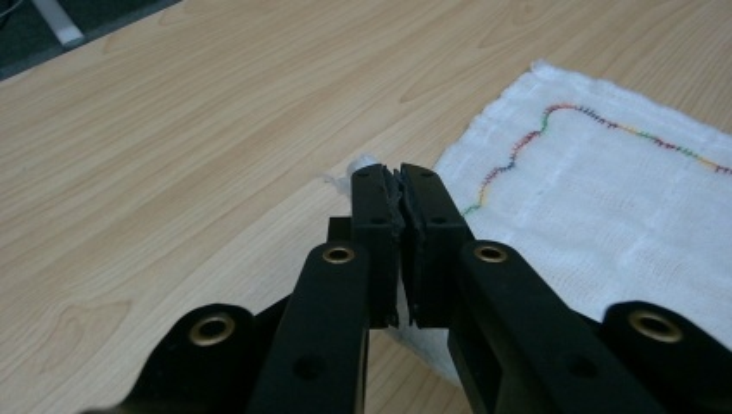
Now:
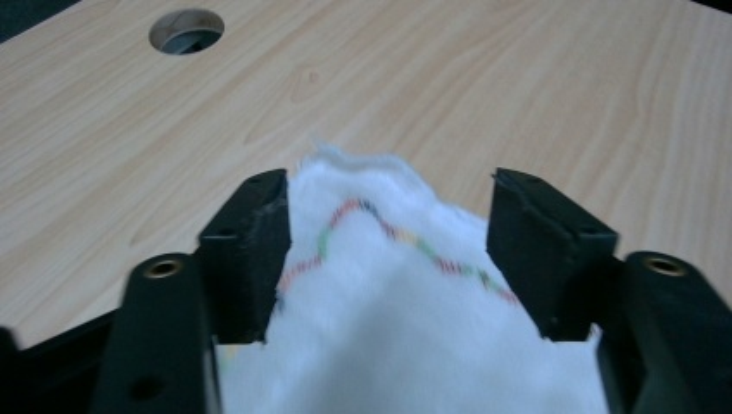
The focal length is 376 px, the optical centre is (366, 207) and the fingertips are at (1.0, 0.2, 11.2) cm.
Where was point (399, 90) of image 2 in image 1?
[605, 26]
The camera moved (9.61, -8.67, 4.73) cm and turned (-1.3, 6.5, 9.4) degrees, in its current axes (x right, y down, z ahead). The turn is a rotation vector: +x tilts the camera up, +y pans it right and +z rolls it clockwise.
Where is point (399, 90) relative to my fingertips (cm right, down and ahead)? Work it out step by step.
In image 1: (605, 26)
Lens distortion: small
With the camera's turn undone = (605, 26) rotated by (1.3, -6.5, -9.4) degrees = (520, -5)
Parallax in x = 520 - 399 = 121 px
Pixels from centre = 520 - 366 = 154 px
Depth = (focal length · move right - pixels from centre · move ahead) / parallax = (376 · 9.61 - 154 · 4.73) / 121 = (3613.36 - 728.42) / 121 = 2884.94 / 121 = 23.8 cm
Right of the camera = (x - centre x) · depth / focal length = (399 - 366) · 23.8 / 376 = 2.1 cm
Down from the camera = (y - centre y) · depth / focal length = (90 - 207) · 23.8 / 376 = -7.4 cm
From the fingertips = (right, down, depth) - fingertips = (2.1, -7.4, 23.8) - (1.0, 0.2, 11.2) = (1.1, -7.6, 12.6) cm
Is that point where the fingertips would close? no
